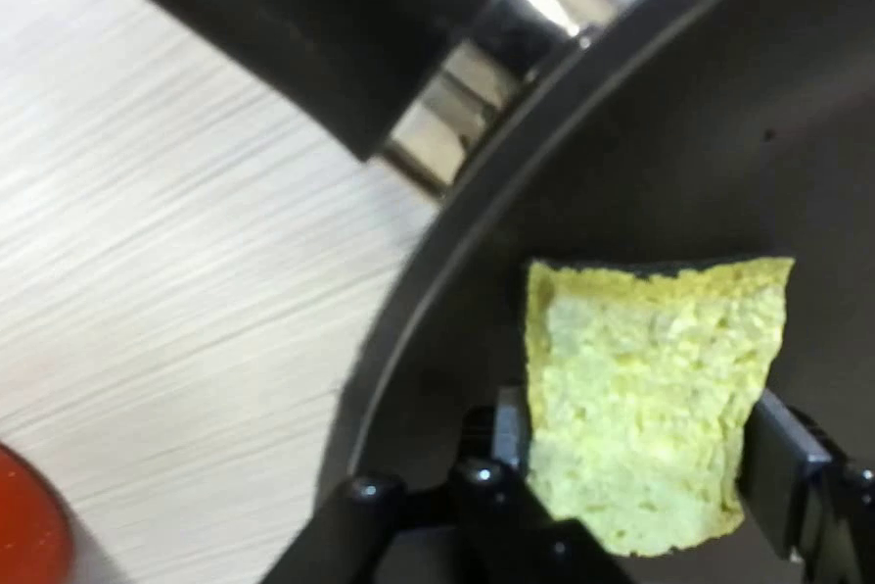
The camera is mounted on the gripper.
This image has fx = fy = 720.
1. Which of the image's two halves, right or left, should you print if you want the sponge out of the print?
Left
2. If I flick the sponge sideways toward whichever left-or-right border of the image is closest, does it go right or left?
Right
